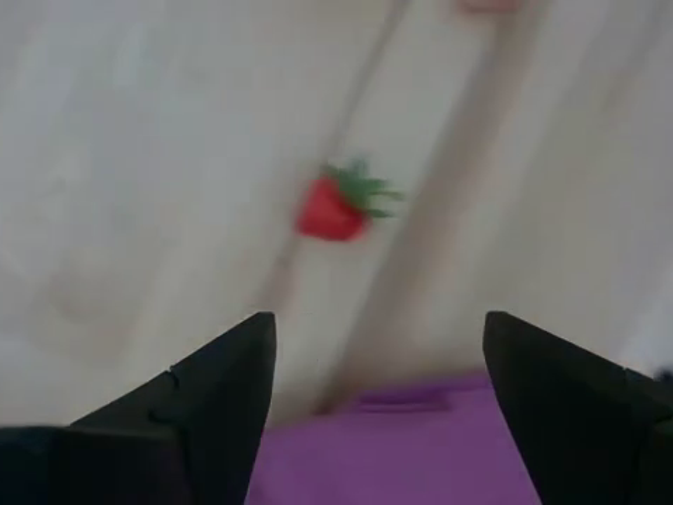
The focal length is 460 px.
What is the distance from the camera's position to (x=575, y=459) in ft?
0.234

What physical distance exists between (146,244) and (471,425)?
170mm

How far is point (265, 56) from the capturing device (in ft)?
0.689

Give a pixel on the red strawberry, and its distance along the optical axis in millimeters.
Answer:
(337, 209), 209 millimeters

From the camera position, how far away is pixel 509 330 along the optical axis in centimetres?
9.3

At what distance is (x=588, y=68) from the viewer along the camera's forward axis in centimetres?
22.2

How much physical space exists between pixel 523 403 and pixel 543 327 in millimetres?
163

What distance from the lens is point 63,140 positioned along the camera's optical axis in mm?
207

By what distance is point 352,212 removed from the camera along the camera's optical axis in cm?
21.0

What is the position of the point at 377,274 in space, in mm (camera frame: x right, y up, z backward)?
(20, -11, -224)

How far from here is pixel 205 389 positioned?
6.8 cm

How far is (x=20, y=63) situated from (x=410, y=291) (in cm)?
20.6

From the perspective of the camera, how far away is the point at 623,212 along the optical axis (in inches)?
9.07

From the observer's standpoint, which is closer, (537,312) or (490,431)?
(490,431)

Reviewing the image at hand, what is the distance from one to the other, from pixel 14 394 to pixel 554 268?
0.273 metres

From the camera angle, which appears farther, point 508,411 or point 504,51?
point 504,51

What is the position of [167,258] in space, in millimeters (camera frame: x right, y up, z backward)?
(-80, -3, -215)

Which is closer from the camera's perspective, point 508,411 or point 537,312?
point 508,411
